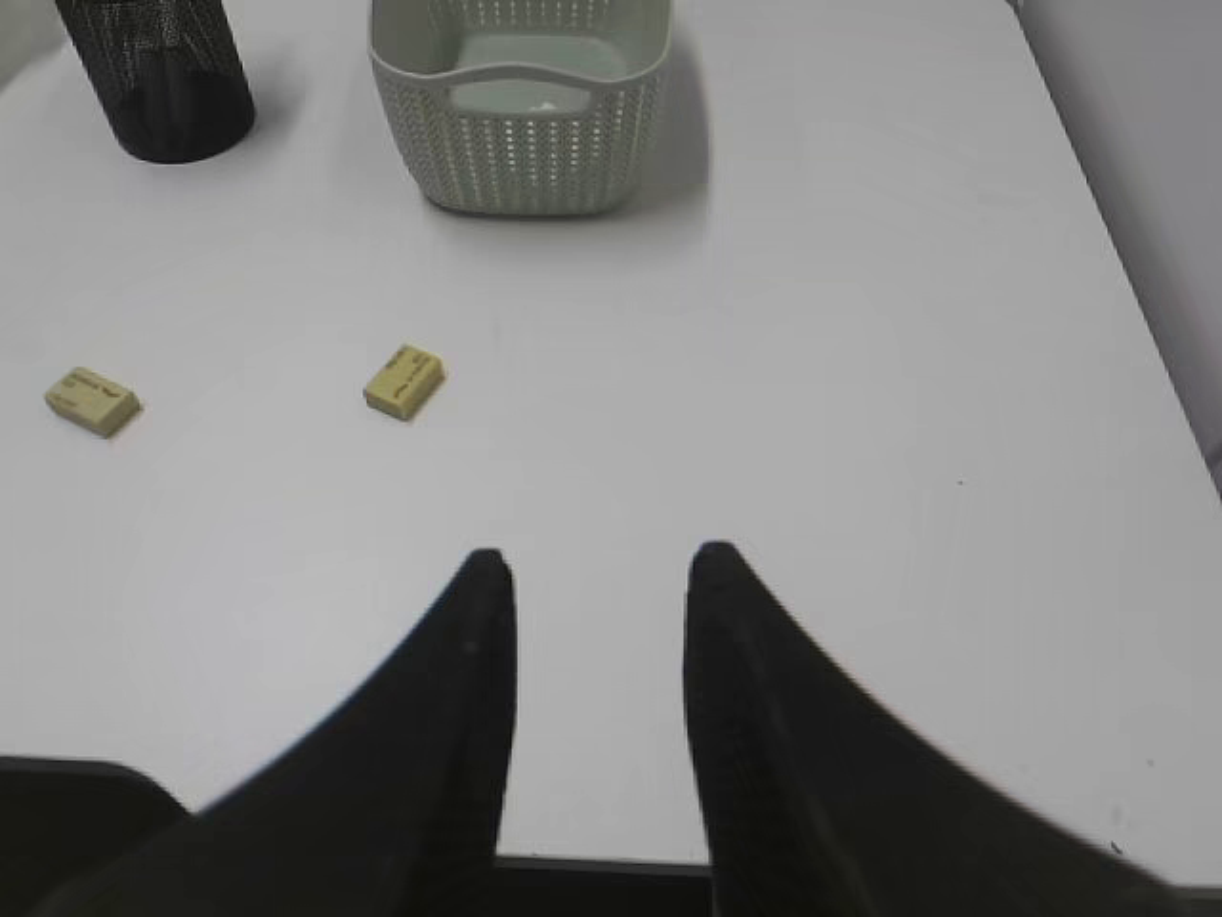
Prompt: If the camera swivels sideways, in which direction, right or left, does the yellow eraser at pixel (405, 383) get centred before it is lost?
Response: left

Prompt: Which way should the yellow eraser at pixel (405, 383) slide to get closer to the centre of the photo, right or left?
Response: right

